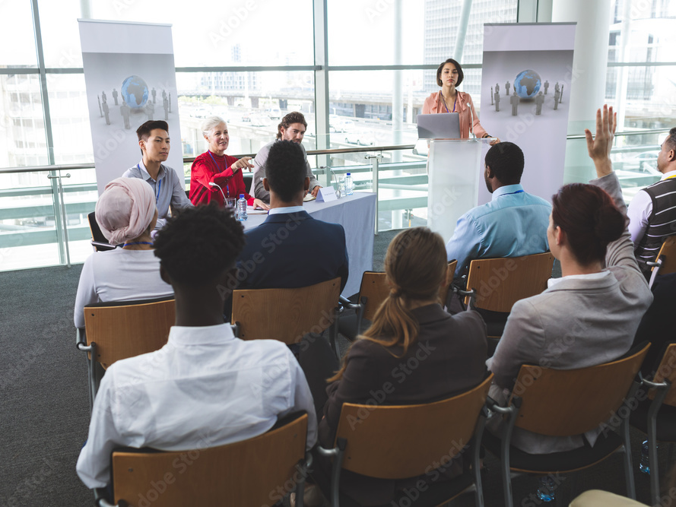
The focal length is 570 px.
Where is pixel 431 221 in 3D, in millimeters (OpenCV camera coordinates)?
(817, -279, 5026)

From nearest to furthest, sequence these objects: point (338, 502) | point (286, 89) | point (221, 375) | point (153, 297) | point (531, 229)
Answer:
point (221, 375), point (338, 502), point (153, 297), point (531, 229), point (286, 89)

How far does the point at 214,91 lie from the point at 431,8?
11.2 feet

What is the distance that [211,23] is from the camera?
725 cm

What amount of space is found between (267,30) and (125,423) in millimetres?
7108

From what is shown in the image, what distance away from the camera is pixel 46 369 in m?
3.36

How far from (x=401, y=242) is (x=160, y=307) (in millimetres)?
1023

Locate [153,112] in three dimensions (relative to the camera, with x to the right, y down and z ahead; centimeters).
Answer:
(-169, -129, 522)

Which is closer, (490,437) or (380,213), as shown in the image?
(490,437)

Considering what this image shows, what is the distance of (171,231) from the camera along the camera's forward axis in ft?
4.64

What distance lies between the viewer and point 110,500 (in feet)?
4.53

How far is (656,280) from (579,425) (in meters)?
0.64

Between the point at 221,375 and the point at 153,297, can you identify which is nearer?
the point at 221,375

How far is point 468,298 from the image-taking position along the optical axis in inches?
109

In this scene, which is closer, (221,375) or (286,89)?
(221,375)

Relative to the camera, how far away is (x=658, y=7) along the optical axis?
9.48 meters

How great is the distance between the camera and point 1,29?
648 cm

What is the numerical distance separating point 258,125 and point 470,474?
6.79 m

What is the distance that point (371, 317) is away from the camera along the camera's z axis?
8.85 feet

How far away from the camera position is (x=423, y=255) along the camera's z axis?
155cm

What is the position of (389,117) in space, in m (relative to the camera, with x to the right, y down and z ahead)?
(0.76, -2.02, 8.50)

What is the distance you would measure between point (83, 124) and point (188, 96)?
4.42 feet

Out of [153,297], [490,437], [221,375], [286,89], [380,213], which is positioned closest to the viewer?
[221,375]
